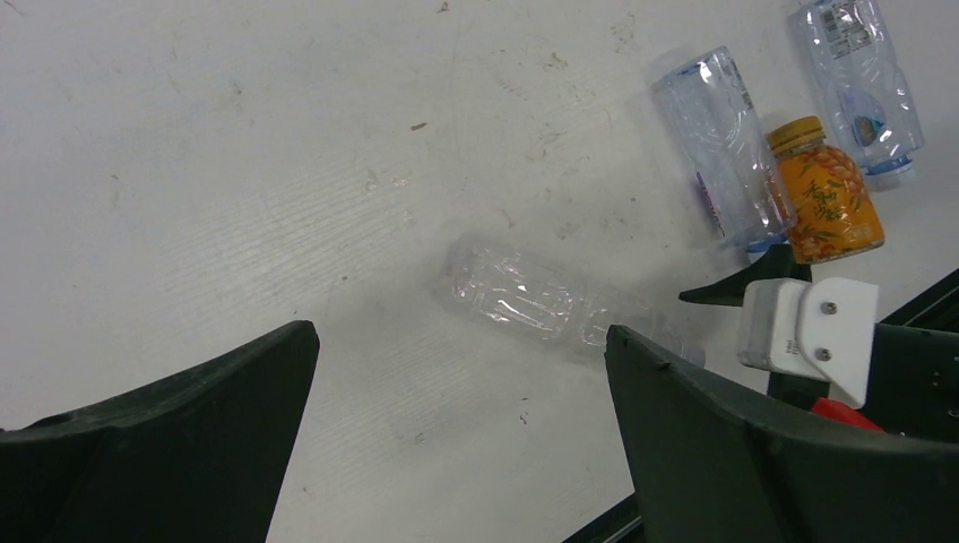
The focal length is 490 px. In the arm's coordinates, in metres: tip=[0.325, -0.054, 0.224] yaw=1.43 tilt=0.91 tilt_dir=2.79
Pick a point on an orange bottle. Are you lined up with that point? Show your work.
Orange bottle: at (837, 231)
Going straight down, the gripper lands at: (395, 300)
Error right in the image ≈ 0.340 m
Error up in the image ≈ 0.057 m
Image right, in the arm's axes = (cos(yaw), sin(yaw)) = (cos(1.43), sin(1.43)) = (0.140, 0.990)
Image up, in the arm's axes = (-sin(yaw), cos(yaw)) = (-0.990, 0.140)
Move = error right × image right + error up × image up = 0.340 × (0.140, 0.990) + 0.057 × (-0.990, 0.140) = (-0.009, 0.345) m
Goal = tip + move = (0.325, -0.054) + (-0.009, 0.345) = (0.316, 0.291) m
Length of the move = √((-0.009)² + 0.345²) = 0.345 m
Lined up (within 0.02 m)? 0.345 ≥ 0.02, so no
